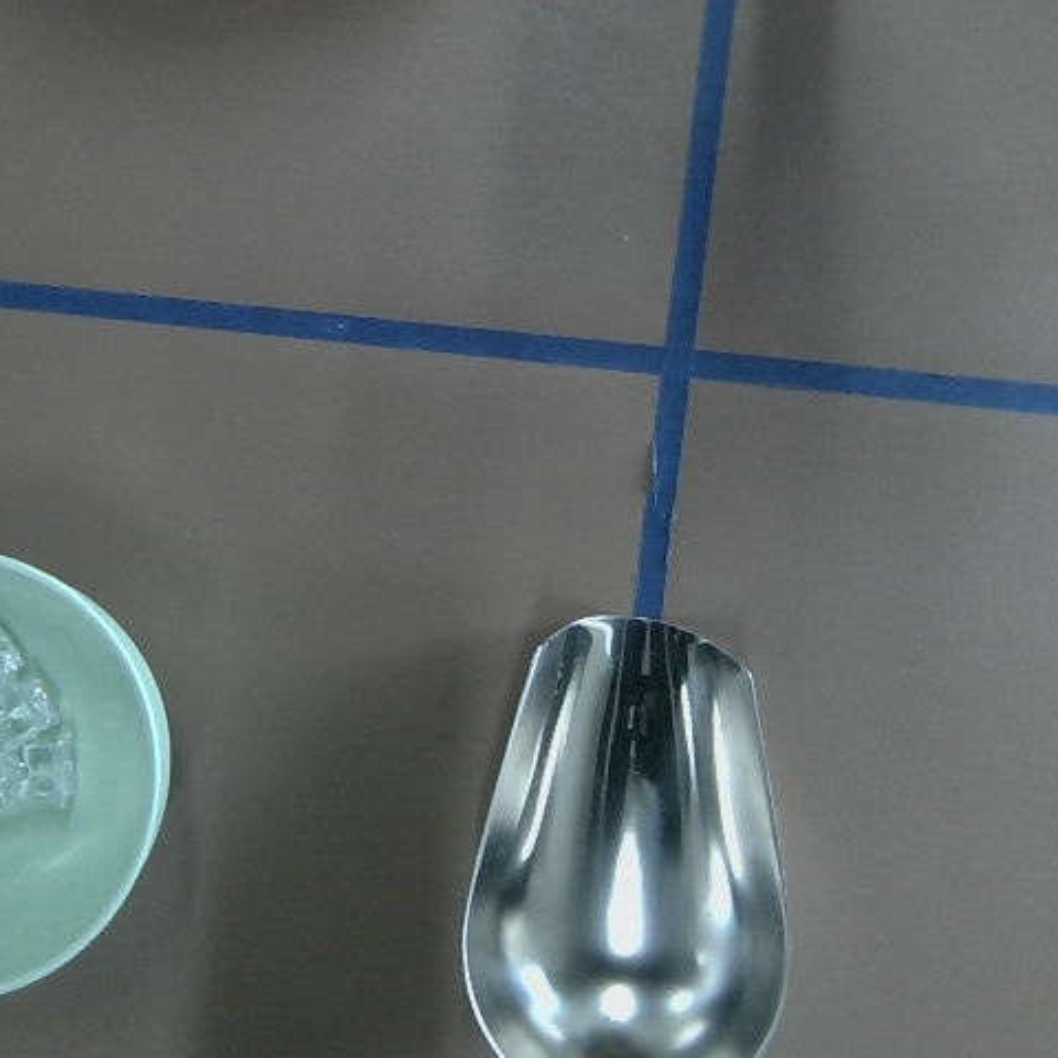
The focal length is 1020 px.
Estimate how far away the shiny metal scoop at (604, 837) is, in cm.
32.6
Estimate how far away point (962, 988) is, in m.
0.34
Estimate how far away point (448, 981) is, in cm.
35.0
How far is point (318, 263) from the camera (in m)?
0.36
